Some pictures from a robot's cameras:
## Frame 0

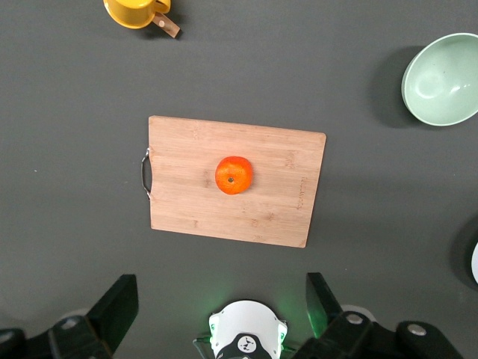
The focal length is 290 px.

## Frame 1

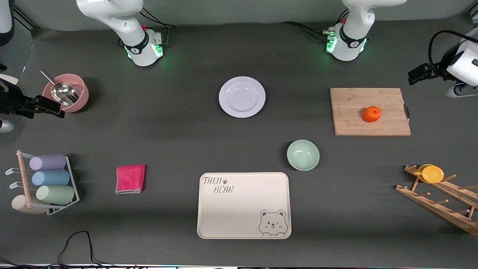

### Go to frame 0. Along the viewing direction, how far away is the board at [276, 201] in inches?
22.5

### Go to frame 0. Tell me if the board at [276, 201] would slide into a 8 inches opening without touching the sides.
No.

